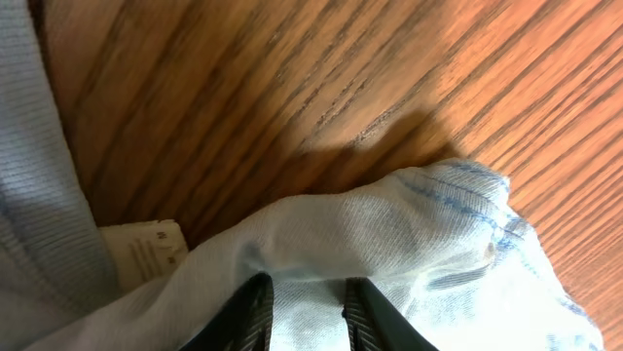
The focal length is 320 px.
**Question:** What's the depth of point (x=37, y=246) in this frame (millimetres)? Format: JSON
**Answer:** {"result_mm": 72}

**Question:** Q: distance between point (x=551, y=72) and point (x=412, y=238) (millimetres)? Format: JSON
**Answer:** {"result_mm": 56}

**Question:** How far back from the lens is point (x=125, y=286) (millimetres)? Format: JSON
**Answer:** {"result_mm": 82}

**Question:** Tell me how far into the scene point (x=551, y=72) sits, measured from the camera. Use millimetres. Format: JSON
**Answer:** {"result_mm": 81}

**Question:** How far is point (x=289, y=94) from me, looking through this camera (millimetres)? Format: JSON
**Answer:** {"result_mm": 72}

